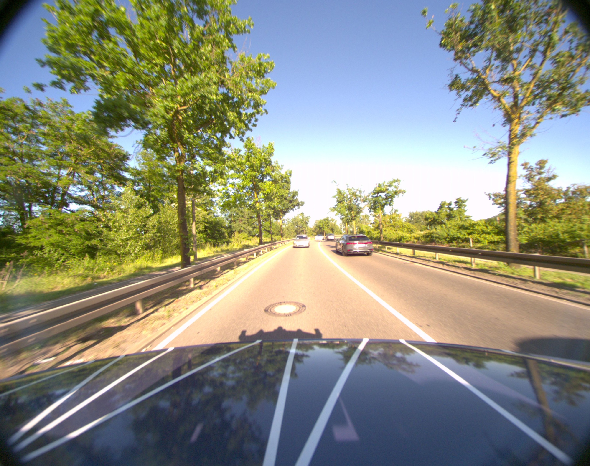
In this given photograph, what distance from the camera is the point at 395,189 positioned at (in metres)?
17.2

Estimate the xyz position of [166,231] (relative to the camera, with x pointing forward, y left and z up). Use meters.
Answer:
(15.26, 9.55, 0.32)

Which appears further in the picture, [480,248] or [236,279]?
[480,248]

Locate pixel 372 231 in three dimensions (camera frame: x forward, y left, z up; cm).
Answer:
(3568, -1322, 68)

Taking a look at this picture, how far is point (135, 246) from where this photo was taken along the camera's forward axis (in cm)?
1206

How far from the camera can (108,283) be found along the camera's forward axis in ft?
26.1

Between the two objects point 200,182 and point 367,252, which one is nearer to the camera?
point 200,182

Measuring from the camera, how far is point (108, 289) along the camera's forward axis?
23.4 feet

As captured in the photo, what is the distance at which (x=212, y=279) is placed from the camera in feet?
25.0

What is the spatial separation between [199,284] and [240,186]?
10998 mm

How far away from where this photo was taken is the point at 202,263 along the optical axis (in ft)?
43.0

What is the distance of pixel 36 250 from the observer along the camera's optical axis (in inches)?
540

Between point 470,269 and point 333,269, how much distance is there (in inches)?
197

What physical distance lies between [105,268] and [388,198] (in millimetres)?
19073

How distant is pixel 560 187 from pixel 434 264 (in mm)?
10018

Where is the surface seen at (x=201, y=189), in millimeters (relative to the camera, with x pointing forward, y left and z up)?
(6939, 3174, 1534)

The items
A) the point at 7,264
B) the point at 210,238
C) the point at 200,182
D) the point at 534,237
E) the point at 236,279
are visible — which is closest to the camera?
the point at 200,182

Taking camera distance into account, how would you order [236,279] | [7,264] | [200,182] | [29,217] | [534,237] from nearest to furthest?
[200,182], [236,279], [534,237], [7,264], [29,217]

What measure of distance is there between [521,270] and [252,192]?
18.3 meters

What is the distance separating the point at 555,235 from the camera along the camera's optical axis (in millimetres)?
8300

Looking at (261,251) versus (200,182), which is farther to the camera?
(261,251)

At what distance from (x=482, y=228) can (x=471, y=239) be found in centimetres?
133

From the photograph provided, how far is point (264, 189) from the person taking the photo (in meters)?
18.8
